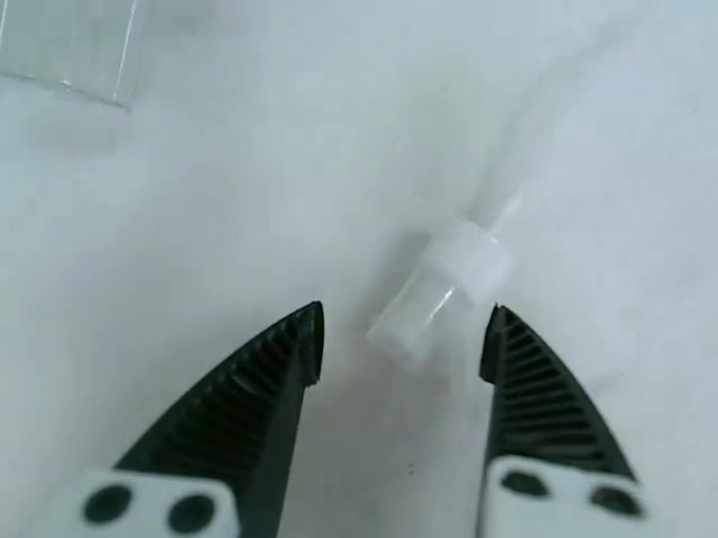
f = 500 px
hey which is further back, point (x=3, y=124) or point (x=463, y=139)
point (x=3, y=124)

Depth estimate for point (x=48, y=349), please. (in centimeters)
17.6

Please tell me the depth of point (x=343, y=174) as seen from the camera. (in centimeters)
17.5

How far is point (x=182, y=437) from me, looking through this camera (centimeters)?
8.8

